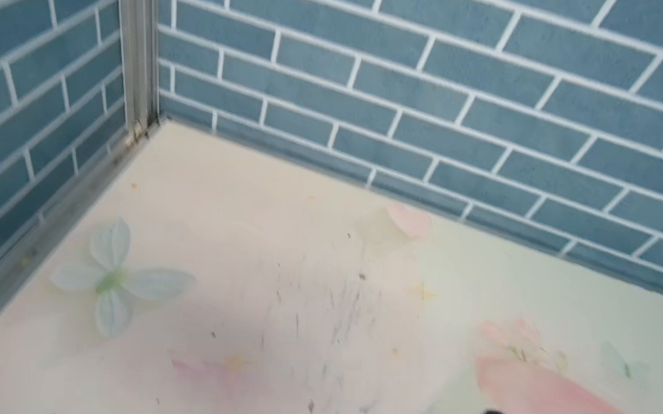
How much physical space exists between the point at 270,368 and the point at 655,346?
0.399 meters

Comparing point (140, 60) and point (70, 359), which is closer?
point (70, 359)

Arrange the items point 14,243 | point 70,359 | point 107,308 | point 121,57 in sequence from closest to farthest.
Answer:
point 70,359
point 107,308
point 14,243
point 121,57

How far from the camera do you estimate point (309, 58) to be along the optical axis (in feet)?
1.538

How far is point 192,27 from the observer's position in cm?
46.5

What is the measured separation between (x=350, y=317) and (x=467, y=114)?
247 mm

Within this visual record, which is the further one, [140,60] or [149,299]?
[140,60]

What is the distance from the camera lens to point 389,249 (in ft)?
1.518

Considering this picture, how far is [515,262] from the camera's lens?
508 millimetres

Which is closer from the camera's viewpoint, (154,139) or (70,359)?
(70,359)

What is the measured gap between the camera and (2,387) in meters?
0.263

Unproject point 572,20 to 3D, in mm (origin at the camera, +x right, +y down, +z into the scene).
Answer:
(212, -158, 410)

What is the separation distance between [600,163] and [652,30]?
0.436 ft

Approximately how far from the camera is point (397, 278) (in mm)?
439

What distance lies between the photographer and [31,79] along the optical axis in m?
0.328

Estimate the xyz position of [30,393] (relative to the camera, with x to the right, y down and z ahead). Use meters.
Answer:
(-0.211, 0.122, 0.267)

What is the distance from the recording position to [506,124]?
18.98 inches

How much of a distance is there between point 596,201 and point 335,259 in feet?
1.024

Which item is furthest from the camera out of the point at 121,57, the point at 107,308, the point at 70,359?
the point at 121,57

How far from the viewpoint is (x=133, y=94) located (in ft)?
1.636

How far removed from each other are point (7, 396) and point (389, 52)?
438mm

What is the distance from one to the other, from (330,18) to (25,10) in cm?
28.4

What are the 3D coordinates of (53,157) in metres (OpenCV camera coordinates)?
(-0.292, -0.048, 0.394)
